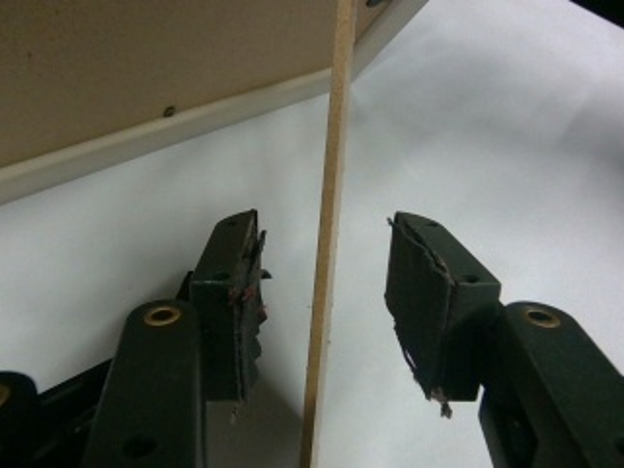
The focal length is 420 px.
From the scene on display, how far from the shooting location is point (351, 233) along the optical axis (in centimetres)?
20.1

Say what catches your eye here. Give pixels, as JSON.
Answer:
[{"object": "stand", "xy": [326, 234]}]

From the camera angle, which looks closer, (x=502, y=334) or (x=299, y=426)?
(x=502, y=334)

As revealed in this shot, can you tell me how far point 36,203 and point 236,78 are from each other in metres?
0.103

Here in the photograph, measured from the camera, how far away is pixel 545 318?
0.072m

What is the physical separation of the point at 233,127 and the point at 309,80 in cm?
5.0

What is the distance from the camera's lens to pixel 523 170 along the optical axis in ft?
0.850

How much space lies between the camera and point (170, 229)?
17.8 cm

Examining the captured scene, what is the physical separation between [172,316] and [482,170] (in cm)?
22.3

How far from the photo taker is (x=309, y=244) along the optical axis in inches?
7.52

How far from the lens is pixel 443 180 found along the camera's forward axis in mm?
237

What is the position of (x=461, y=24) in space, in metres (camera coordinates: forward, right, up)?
(0.344, 0.118, 0.168)

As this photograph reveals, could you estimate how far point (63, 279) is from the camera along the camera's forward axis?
155 mm

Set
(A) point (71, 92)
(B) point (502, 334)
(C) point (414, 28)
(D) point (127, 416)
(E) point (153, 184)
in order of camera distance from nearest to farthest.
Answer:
(D) point (127, 416) → (B) point (502, 334) → (A) point (71, 92) → (E) point (153, 184) → (C) point (414, 28)

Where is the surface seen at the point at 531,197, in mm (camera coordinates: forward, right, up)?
(246, 124, 20)

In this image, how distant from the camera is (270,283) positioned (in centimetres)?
17.5

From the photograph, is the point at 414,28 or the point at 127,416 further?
the point at 414,28

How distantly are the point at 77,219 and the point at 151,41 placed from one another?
0.078 m
